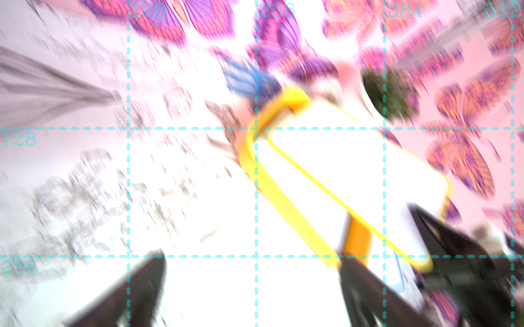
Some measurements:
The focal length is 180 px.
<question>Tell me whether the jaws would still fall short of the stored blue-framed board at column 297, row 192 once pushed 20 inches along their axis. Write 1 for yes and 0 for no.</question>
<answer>0</answer>
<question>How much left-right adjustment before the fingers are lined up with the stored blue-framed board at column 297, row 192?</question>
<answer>3.8 inches to the right</answer>
